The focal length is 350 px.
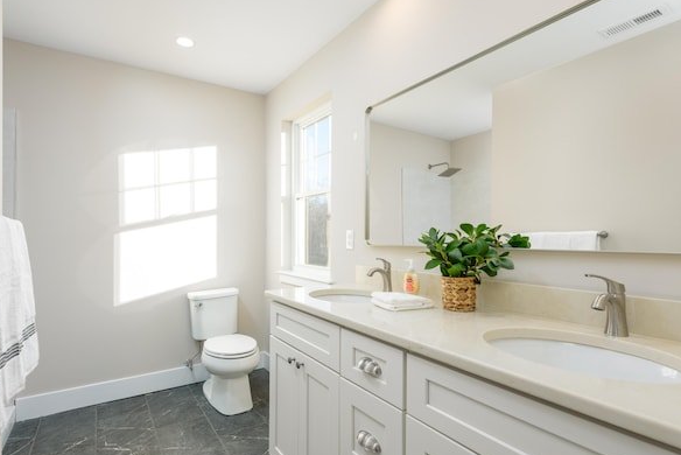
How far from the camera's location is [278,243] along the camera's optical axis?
3.05 metres

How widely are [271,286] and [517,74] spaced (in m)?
2.48

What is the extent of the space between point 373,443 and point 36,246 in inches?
100

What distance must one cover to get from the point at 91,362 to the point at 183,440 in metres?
1.03

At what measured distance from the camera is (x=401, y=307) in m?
1.37

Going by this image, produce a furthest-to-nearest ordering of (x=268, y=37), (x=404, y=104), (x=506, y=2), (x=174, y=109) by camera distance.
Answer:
(x=174, y=109) > (x=268, y=37) > (x=404, y=104) > (x=506, y=2)

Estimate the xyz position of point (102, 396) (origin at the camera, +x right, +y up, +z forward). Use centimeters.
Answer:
(-173, -122, 252)

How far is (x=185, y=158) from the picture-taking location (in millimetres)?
2889

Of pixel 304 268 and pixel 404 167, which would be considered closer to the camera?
pixel 404 167

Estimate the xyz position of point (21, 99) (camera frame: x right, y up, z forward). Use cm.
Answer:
(-211, 84, 234)

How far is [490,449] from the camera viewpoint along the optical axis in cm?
77

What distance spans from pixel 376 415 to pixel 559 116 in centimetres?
117

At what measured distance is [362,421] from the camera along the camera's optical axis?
117 cm

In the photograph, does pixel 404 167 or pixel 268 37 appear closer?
pixel 404 167

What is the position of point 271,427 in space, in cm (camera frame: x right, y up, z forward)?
(-35, -102, 177)

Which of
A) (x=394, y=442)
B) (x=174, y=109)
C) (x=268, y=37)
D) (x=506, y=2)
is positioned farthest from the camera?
(x=174, y=109)

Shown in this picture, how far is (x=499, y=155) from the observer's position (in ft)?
4.59

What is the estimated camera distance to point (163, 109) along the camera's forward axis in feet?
9.26

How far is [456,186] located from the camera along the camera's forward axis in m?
1.57

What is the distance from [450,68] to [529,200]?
2.23 ft

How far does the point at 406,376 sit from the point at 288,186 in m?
2.27

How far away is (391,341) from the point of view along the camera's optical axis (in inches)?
40.6

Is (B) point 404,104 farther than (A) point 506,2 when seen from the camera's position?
Yes
